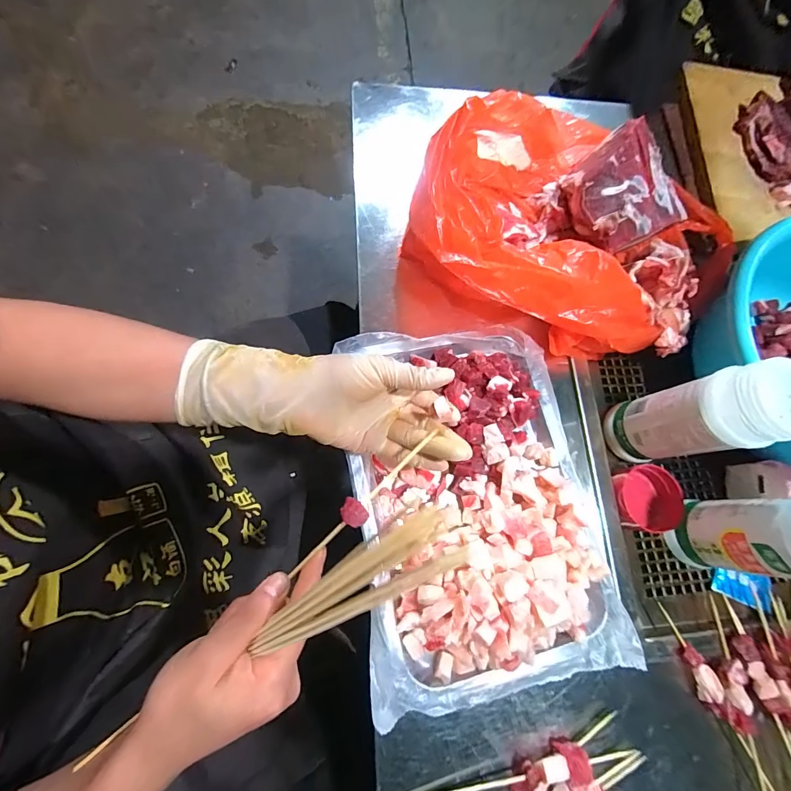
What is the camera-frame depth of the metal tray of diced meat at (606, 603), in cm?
33.5
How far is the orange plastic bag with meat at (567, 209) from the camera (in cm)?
38.9
